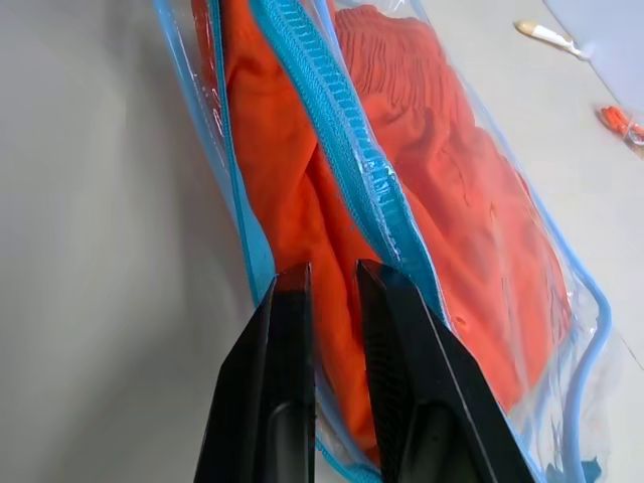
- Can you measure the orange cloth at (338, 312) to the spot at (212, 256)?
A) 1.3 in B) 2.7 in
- B
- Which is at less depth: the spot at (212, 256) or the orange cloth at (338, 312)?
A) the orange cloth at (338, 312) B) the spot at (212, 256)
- A
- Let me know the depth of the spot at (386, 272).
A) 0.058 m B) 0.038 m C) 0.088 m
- C
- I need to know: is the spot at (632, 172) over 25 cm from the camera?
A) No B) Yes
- B
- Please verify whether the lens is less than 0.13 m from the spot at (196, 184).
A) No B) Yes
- A
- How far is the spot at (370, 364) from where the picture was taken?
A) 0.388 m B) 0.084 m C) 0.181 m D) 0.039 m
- B
